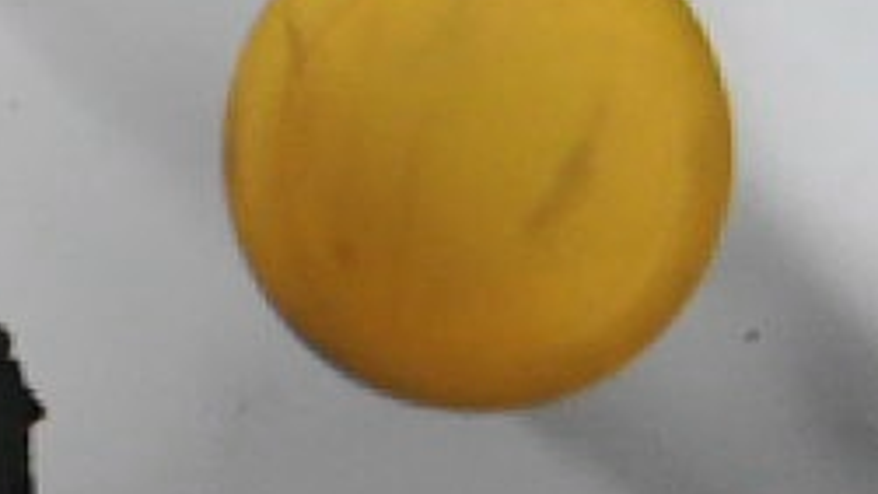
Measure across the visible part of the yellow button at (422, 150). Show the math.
Physical size ≈ 3.7 cm
Edge pixels: (225, 150), (729, 150)
Size in pixels = 729 - 225 = 504 px
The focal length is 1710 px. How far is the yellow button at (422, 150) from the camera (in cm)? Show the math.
Depth = focal length · physical size / size in pixels = 1710 · 3.7 / 504 = 12.6 cm
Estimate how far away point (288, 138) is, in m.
0.125
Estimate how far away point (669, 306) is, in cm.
12.7
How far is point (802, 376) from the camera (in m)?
0.199
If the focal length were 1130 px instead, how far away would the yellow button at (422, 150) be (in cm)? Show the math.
Depth = focal length · physical size / size in pixels = 1130 · 3.7 / 504 = 8.3 cm
